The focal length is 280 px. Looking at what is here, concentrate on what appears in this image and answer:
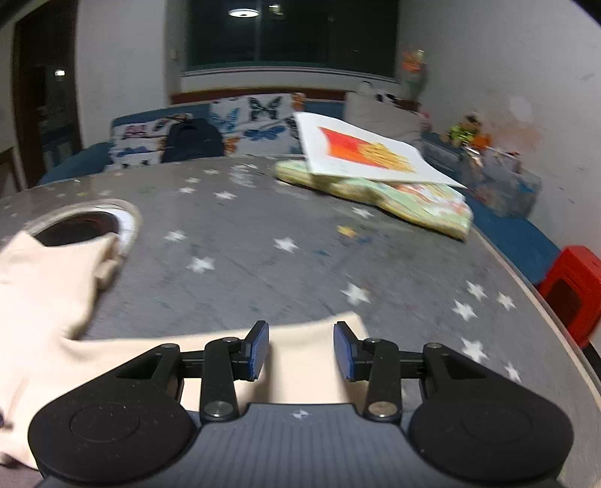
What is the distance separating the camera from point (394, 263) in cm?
28.6

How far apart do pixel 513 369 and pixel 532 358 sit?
0.033m

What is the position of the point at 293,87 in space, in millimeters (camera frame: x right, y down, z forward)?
(-75, -1590, 2218)

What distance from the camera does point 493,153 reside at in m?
1.160

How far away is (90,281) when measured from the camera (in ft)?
0.682

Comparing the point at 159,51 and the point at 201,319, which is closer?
the point at 201,319

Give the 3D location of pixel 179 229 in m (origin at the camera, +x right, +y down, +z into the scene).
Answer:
(-0.152, -0.038, 0.322)

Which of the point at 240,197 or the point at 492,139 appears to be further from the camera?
the point at 492,139

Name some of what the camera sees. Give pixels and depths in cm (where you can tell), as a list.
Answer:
- butterfly-print sofa (255, 128): 170.4 cm
- red stool (575, 289)
- dark bag (194, 141): 148.0 cm
- grey star-printed desk (301, 263): 27.8 cm
- folded patterned cloth (406, 199): 37.9 cm

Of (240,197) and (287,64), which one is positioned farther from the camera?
(287,64)

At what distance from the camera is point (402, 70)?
231.9cm

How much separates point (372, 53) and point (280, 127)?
67.79 inches

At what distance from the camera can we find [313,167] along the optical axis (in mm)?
404

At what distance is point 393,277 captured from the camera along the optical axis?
267 millimetres

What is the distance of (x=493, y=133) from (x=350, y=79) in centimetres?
152.0

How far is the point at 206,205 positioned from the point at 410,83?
2686 millimetres

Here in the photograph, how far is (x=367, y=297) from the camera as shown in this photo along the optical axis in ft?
0.790

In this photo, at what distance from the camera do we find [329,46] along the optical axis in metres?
2.272
